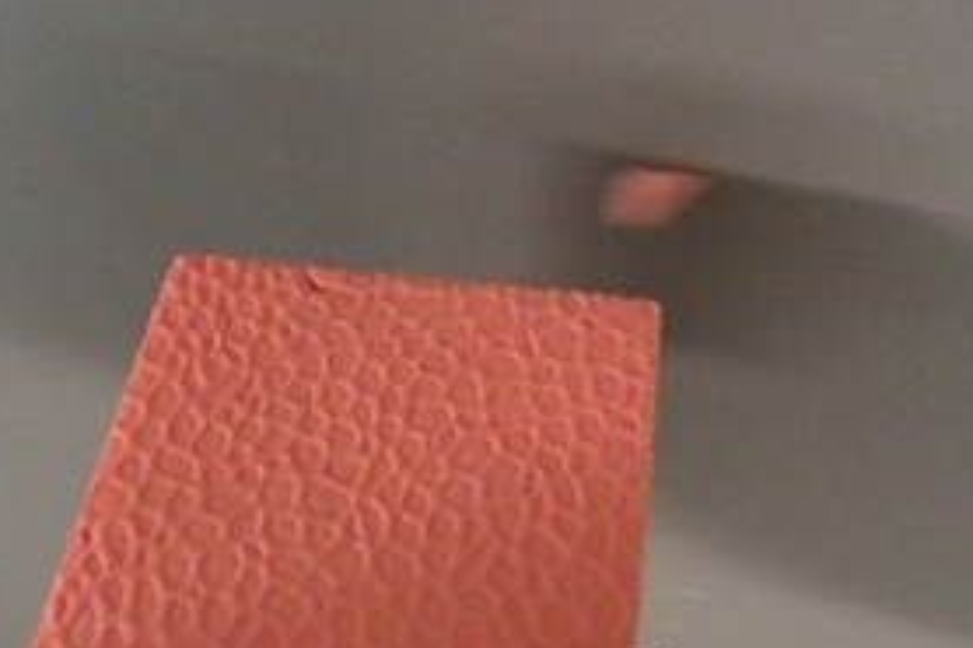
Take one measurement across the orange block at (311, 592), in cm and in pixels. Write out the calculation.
Physical size ≈ 5.6 cm
Opposite edges: (67, 555), (634, 643)
Size in pixels = √((634 - 67)² + (643 - 555)²) = 574 px
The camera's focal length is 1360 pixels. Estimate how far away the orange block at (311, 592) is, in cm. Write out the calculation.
Distance = focal length · physical size / size in pixels = 1360 · 5.6 / 574 = 13.3 cm
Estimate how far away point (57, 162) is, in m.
0.25
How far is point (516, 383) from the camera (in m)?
0.14
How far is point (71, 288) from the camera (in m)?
0.27
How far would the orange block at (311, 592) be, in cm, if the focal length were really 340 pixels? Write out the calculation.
Distance = focal length · physical size / size in pixels = 340 · 5.6 / 574 = 3.3 cm
